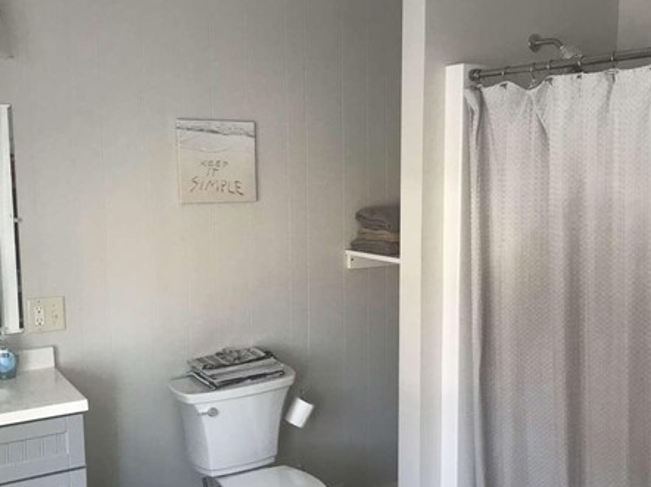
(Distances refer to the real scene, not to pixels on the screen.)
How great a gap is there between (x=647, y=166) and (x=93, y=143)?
5.76 ft

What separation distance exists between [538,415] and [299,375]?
1.11 metres

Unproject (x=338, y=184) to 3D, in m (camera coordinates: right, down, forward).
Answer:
(0.05, -0.24, 3.23)

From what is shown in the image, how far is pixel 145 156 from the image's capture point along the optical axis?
2.82 metres

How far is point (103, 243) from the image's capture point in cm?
277

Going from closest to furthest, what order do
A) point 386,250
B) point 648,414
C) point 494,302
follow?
point 648,414 < point 494,302 < point 386,250

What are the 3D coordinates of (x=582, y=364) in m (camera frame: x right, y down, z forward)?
(0.74, 0.35, 2.27)

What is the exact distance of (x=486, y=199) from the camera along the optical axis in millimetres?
2519

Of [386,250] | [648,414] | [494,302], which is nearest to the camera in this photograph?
[648,414]

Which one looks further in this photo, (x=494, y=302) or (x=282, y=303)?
(x=282, y=303)

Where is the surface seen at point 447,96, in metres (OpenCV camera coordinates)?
(0.39, -0.48, 2.59)

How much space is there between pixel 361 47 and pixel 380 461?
5.76 feet

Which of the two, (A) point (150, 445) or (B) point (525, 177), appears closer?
(B) point (525, 177)

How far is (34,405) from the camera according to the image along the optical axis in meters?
2.28

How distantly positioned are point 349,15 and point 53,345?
1.66m

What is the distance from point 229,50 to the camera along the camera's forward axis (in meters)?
2.95

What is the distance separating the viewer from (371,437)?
3433 mm

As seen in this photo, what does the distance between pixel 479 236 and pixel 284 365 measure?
3.08 feet

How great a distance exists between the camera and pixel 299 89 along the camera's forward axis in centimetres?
311

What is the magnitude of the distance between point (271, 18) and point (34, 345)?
1436 mm

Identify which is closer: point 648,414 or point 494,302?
point 648,414

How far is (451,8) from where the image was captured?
259 centimetres

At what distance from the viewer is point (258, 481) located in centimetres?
267
